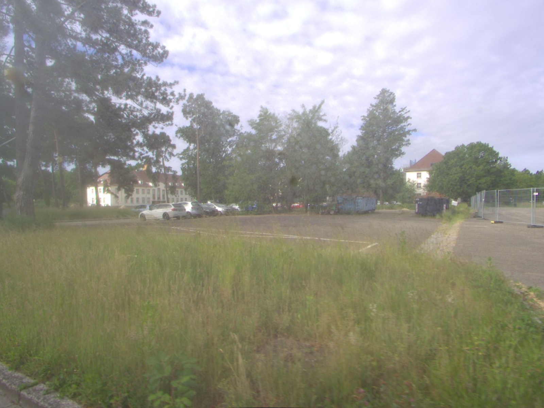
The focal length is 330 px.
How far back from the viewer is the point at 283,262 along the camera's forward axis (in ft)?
17.3

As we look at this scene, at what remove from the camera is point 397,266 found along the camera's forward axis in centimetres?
515

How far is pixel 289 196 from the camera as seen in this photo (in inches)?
1323

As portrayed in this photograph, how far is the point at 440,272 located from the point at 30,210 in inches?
690

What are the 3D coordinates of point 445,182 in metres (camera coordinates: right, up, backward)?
(35.10, 4.11, -68.25)

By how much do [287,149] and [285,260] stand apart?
28.8 m

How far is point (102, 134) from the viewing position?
62.3ft

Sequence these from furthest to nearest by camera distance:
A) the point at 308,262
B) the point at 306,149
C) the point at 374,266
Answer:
the point at 306,149 > the point at 374,266 > the point at 308,262

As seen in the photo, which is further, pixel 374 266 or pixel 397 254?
pixel 397 254

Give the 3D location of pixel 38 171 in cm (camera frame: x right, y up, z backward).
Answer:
(-1137, 152, -1615)

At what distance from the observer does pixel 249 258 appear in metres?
5.49

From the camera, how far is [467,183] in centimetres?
6883

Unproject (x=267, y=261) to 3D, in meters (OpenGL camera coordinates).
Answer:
(-0.08, -0.91, -5.40)

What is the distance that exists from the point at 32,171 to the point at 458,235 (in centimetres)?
1981

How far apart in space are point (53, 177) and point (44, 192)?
15.9 feet

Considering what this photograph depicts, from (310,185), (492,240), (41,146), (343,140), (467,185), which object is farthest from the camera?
(467,185)

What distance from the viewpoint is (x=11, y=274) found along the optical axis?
4703 millimetres

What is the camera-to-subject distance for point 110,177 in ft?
136

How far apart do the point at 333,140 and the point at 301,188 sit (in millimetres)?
5218

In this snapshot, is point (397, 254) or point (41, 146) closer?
point (397, 254)

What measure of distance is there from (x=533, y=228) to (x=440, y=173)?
5798 centimetres

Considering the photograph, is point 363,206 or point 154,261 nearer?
point 154,261

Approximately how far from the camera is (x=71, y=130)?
67.9ft
